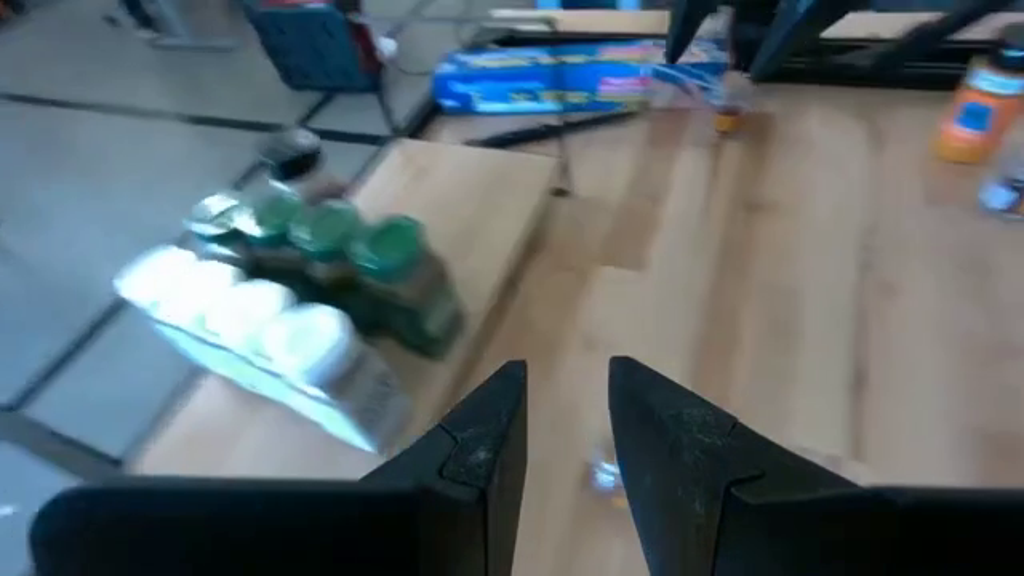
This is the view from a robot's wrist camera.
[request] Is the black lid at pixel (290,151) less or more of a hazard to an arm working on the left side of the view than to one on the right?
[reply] more
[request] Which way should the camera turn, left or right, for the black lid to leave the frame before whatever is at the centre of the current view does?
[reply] right
